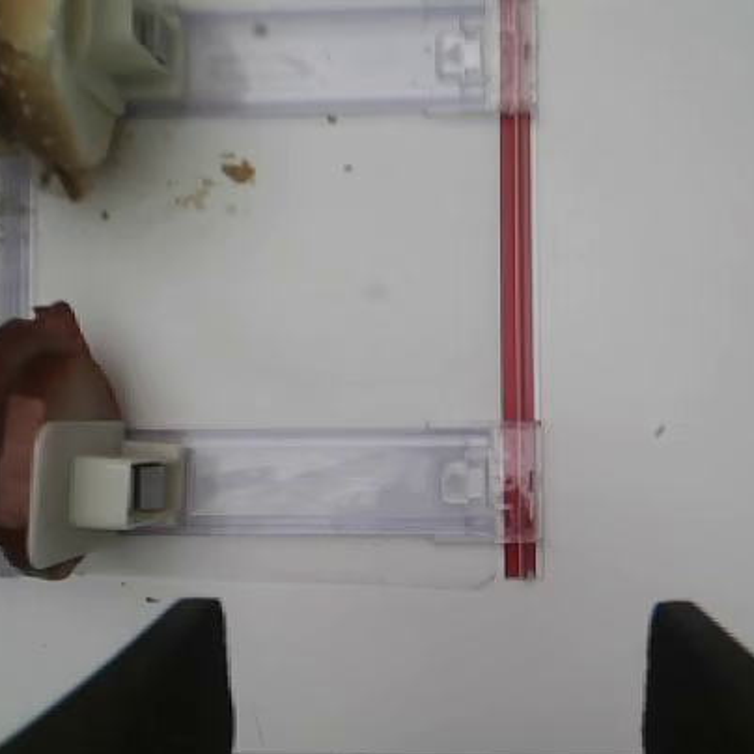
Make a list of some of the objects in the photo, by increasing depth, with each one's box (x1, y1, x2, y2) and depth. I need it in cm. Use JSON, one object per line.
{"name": "red plastic strip", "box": [500, 0, 539, 580], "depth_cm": 29.3}
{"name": "clear plastic rail", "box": [129, 0, 536, 118], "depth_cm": 29.5}

